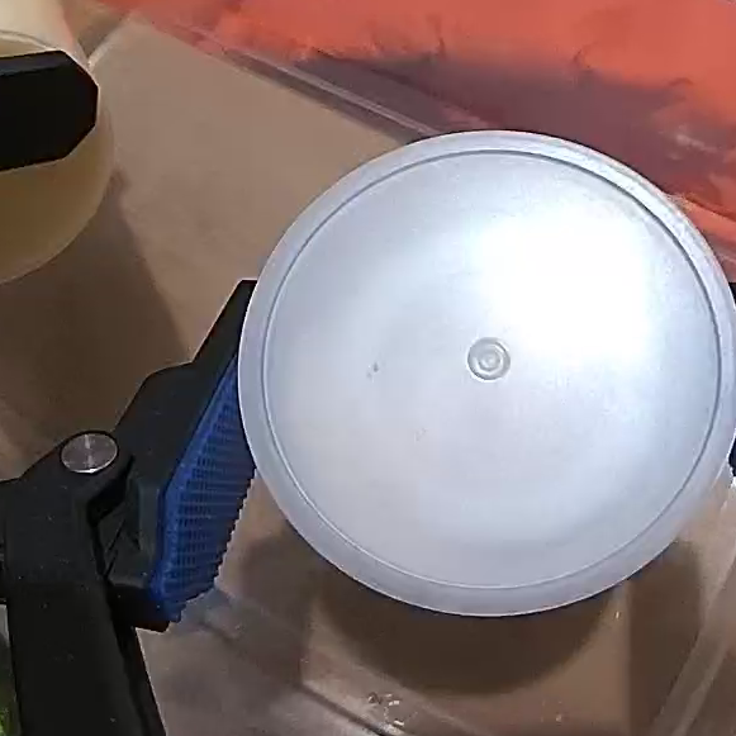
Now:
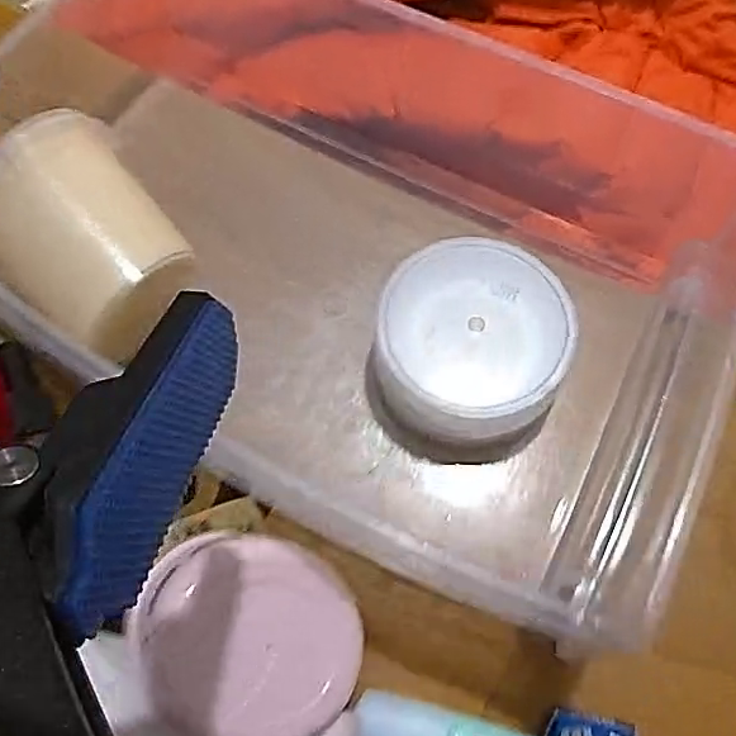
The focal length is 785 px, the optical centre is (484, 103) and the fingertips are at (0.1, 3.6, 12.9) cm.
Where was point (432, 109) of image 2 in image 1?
[495, 41]
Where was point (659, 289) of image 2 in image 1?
out of view
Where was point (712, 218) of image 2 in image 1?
out of view
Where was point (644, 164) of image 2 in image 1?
out of view
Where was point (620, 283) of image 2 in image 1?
out of view
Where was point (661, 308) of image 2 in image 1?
out of view
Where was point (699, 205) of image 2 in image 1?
out of view
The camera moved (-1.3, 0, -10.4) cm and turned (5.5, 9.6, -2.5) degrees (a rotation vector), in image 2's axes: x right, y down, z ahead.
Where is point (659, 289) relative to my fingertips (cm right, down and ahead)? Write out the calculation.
Same point in image 1: out of view, so can't triangulate
Estimated depth ≈ 28.8 cm
Right of the camera ≈ 6.7 cm
Down from the camera ≈ 7.1 cm
Offset = (right, down, depth) − fingertips = (6.7, 7.1, 28.8) − (0.1, 3.6, 12.9) = (6.6, 3.5, 15.9) cm
Is that point where the fingertips would close? no
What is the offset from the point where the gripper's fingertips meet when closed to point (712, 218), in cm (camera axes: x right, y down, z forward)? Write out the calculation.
Same point in image 1: out of view, so can't triangulate
Estimated depth ≈ 27.0 cm
Right of the camera ≈ 8.1 cm
Down from the camera ≈ 4.1 cm
Offset = (right, down, depth) − fingertips = (8.1, 4.1, 27.0) − (0.1, 3.6, 12.9) = (8.0, 0.5, 14.1) cm
Is that point where the fingertips would close? no
